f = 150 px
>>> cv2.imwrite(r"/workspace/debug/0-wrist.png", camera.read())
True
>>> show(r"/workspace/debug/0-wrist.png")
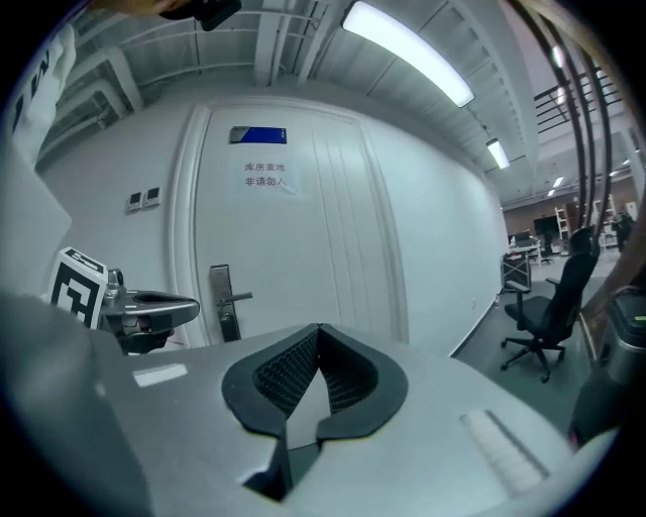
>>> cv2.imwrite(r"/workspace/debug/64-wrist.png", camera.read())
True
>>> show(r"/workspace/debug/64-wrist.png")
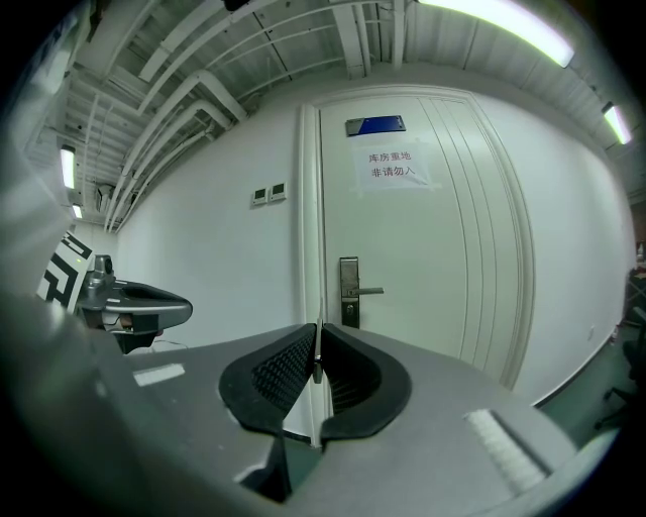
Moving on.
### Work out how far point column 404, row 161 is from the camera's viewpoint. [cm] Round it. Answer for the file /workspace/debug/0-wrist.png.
93 cm.

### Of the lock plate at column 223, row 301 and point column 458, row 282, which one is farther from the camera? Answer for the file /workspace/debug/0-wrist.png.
Point column 458, row 282.

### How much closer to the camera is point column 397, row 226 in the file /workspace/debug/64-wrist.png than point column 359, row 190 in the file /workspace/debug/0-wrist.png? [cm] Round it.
23 cm.

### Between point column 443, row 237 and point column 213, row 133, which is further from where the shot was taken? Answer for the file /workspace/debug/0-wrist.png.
Point column 443, row 237.

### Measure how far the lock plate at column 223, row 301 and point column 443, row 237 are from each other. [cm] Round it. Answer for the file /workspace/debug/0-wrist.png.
142 cm.

